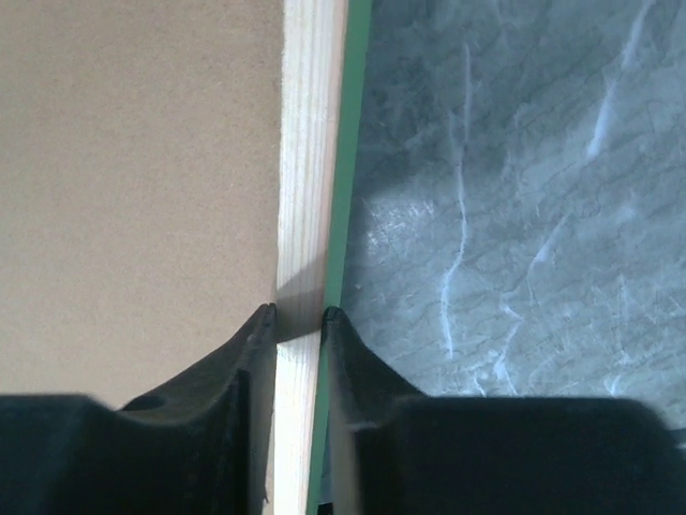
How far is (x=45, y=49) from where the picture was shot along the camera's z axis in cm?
15.9

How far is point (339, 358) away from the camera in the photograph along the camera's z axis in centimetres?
9.7

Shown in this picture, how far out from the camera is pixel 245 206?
17.3 cm

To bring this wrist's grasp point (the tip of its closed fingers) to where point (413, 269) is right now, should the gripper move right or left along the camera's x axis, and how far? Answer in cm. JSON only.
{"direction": "right", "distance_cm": 4.3}

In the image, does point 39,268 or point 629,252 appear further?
point 39,268

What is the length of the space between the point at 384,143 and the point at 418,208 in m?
0.029

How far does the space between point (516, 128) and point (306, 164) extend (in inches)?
3.32

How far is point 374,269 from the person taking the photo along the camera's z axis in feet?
0.664

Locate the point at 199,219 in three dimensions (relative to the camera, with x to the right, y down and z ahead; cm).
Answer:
(-5.6, -1.5, 17.9)

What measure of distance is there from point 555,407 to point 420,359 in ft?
0.632

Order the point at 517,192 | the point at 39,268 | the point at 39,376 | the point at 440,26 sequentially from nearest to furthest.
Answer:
the point at 440,26
the point at 517,192
the point at 39,268
the point at 39,376

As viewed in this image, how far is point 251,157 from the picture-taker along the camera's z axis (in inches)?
6.45

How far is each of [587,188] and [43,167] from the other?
0.689 feet

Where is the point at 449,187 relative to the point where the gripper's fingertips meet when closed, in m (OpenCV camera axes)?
(0.054, -0.045, 0.030)

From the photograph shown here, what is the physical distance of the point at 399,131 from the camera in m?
0.171

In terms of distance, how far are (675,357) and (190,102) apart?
0.215 metres

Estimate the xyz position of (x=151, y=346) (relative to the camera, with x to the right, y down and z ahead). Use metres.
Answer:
(-0.092, 0.042, 0.218)

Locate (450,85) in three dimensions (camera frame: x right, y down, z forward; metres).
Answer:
(0.037, -0.059, 0.160)

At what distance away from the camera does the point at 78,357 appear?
0.767ft

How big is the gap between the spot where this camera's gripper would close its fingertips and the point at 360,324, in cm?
7.4

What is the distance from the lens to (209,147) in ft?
0.540

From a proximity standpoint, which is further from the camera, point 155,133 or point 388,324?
point 388,324

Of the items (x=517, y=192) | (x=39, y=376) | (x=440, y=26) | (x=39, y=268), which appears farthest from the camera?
(x=39, y=376)

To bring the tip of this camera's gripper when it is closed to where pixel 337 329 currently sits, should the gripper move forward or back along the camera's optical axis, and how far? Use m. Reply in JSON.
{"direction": "back", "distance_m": 0.033}

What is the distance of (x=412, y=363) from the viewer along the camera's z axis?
0.736ft

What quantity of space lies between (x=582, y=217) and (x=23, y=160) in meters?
0.221
